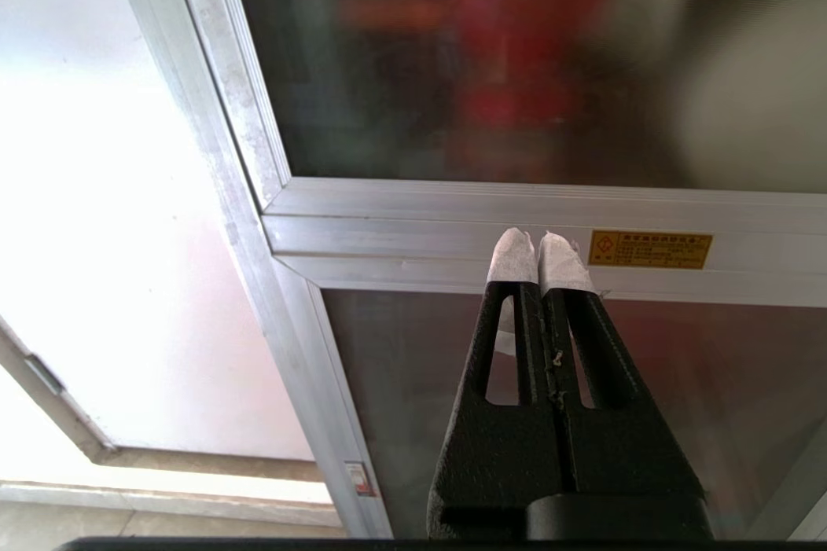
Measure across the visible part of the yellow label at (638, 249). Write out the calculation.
Physical size ≈ 9.1 cm
Edges: (590, 247), (707, 252)
Size in the image = √((707 - 590)² + (252 - 247)²) = 117 px
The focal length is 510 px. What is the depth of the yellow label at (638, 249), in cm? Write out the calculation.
Depth = focal length × physical size / size in the image = 510 × 9.1 / 117 = 39.7 cm
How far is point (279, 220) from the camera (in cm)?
41.2
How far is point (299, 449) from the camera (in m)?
1.053
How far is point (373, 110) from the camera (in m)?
0.350
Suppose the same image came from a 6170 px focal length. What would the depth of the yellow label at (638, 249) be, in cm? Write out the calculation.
Depth = focal length × physical size / size in the image = 6170 × 9.1 / 117 = 479.9 cm
